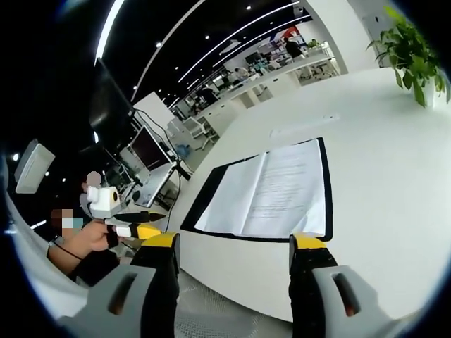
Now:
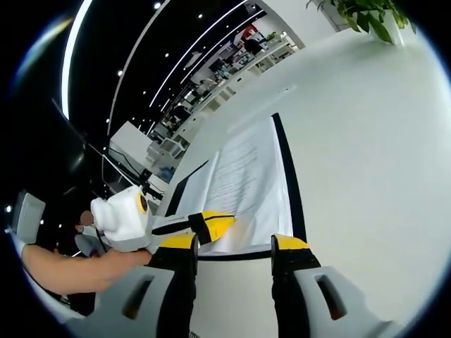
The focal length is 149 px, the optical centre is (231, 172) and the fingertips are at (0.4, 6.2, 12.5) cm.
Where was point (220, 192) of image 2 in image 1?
[270, 189]
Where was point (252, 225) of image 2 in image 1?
[303, 220]
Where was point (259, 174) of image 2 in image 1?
[307, 185]
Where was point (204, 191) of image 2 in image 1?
[252, 185]
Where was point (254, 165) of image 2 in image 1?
[302, 176]
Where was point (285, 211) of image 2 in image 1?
[325, 215]
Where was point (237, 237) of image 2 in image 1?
[288, 226]
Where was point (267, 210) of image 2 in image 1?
[313, 212]
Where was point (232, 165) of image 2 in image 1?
[281, 169]
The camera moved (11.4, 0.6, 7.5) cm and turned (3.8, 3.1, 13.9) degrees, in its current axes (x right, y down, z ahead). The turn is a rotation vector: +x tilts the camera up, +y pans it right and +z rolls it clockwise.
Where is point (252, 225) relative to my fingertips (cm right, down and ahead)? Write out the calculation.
In image 1: (303, 220)
Lens distortion: too large to triangulate
Depth ≈ 18.6 cm
Right of the camera ≈ 2.8 cm
Down from the camera ≈ 7.0 cm
From the fingertips = (right, down, depth) − fingertips = (2.8, 7.0, 18.6) − (0.4, 6.2, 12.5) = (2.4, 0.8, 6.1) cm
Between the fingers? no
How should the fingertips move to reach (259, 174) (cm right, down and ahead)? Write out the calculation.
In image 1: (307, 185)
Lens distortion: too large to triangulate
Depth ≈ 24.3 cm
Right of the camera = (x − centre x) × depth / focal length = (259 − 231) × 24.3 / 149 = 4.6 cm
Down from the camera = (y − centre y) × depth / focal length = (174 − 172) × 24.3 / 149 = 0.3 cm
From the fingertips = (right, down, depth) − fingertips = (4.6, 0.3, 24.3) − (0.4, 6.2, 12.5) = (4.2, -5.9, 11.8) cm
Between the fingers? no
